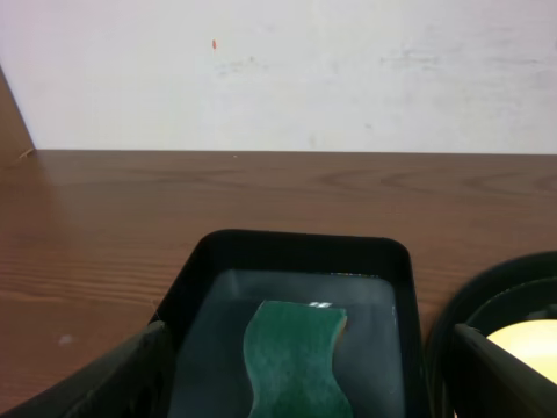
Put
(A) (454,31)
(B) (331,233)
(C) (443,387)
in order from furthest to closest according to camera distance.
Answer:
(A) (454,31), (B) (331,233), (C) (443,387)

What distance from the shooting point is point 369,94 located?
0.55m

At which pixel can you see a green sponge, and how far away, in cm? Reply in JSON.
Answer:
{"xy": [296, 360], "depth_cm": 24.8}

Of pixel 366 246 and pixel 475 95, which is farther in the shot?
pixel 475 95

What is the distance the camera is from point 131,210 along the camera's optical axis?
1.622 ft

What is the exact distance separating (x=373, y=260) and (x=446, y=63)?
1.111 ft

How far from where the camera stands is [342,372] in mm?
267

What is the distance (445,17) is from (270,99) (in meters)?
0.27

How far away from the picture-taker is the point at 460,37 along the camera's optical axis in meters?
0.49

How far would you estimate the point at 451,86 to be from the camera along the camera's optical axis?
52.7cm

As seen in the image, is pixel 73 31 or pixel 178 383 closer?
pixel 178 383

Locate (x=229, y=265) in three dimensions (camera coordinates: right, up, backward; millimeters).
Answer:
(-47, -55, -373)

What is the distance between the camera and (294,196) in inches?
19.42

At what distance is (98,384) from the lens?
0.07m

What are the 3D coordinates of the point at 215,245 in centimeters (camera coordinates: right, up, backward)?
(-5.9, -3.4, -36.1)

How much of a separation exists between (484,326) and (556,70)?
16.56 inches

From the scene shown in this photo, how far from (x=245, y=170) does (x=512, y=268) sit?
379 mm

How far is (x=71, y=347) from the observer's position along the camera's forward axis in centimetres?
31.1
